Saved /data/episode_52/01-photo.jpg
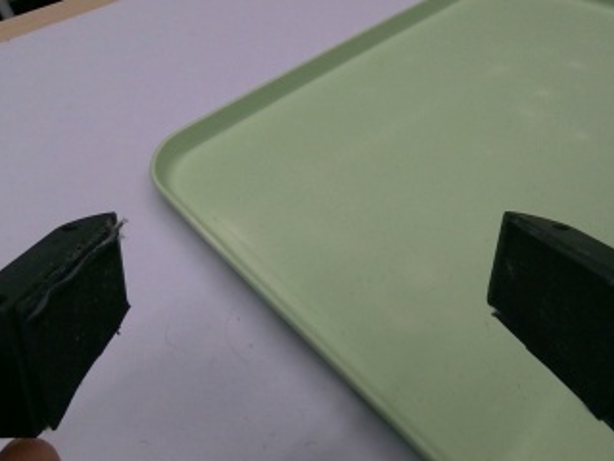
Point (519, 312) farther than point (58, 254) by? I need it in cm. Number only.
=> 2.3
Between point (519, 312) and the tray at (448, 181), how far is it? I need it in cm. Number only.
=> 14.3
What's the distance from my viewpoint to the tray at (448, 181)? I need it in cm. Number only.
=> 22.8
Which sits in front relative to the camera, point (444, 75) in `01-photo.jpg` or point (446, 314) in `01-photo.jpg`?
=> point (446, 314) in `01-photo.jpg`
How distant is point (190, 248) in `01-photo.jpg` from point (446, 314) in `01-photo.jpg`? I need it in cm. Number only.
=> 12.1
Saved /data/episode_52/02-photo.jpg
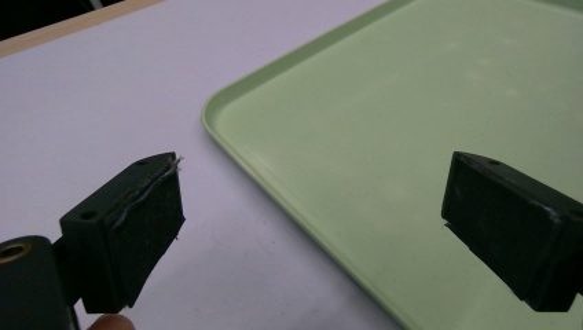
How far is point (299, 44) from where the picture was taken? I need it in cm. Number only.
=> 30.4
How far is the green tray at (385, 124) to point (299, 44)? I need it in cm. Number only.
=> 13.8
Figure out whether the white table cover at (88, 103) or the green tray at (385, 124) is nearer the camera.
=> green tray
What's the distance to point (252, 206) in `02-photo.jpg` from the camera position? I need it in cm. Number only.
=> 18.9
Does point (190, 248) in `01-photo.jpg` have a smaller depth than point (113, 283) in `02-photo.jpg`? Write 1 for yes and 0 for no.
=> 0
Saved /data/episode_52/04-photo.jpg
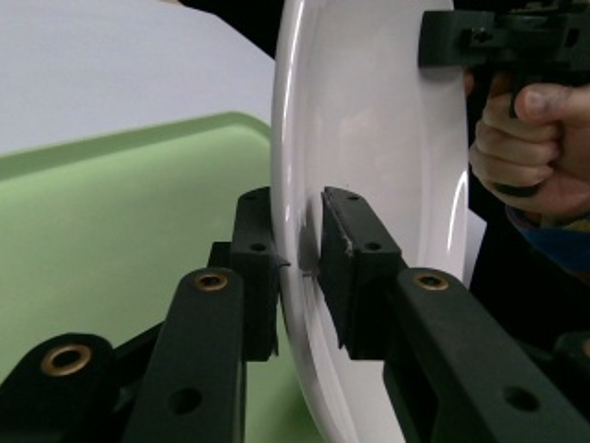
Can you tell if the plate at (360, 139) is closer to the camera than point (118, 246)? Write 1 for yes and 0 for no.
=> 1
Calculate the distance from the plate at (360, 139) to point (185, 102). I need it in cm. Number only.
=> 24.3
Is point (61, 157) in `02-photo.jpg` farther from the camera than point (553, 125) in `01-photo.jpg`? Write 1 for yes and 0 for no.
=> 0
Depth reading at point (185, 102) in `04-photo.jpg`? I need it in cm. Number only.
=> 36.4
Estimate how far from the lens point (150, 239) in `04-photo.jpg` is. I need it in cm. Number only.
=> 22.4
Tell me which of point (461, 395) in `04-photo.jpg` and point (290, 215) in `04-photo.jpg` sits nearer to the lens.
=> point (461, 395) in `04-photo.jpg`
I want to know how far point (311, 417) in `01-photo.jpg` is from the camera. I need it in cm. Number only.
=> 15.5
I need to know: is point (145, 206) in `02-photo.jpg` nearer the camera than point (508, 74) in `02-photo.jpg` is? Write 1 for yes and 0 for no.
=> 1
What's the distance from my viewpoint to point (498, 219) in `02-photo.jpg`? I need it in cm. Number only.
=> 7.8
